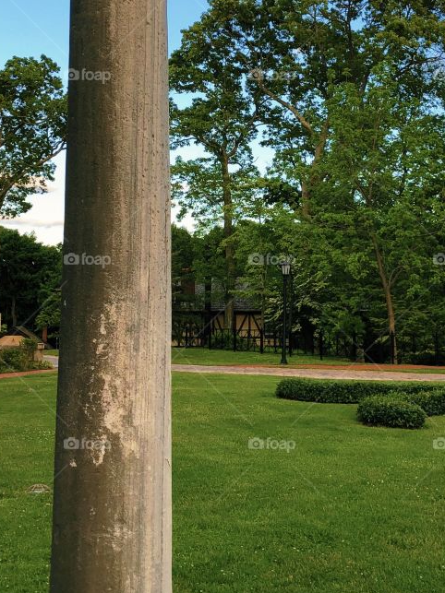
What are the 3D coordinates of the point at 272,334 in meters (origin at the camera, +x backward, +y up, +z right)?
(-44.01, -1.89, 2.59)

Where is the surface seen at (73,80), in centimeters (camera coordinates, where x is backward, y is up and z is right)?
(-476, 122, -85)

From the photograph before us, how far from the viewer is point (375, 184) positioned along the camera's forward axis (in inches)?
1312

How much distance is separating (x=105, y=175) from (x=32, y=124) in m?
40.0

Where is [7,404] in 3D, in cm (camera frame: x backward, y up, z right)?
(-2105, -254, -513)

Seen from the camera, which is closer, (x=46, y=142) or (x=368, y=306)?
(x=368, y=306)

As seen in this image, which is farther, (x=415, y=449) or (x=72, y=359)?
(x=415, y=449)

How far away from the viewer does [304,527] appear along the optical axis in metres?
9.04

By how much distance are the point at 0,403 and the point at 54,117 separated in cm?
2526

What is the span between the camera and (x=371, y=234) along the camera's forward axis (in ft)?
107

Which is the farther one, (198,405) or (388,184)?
(388,184)

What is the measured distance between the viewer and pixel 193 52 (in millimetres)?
40054

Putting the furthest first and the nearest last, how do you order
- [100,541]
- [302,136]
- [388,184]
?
[302,136]
[388,184]
[100,541]

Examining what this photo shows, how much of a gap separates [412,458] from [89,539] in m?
9.38

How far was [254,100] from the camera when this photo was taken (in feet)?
133

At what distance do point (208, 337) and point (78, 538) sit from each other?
42.8 meters

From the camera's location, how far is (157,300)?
4.78 m

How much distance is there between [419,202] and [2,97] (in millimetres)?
21419

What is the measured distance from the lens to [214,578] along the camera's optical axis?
7449mm

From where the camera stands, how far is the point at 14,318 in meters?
60.8

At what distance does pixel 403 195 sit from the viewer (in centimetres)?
3204

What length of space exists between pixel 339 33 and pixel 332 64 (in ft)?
4.65

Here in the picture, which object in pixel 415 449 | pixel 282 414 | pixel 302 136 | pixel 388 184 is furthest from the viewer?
pixel 302 136
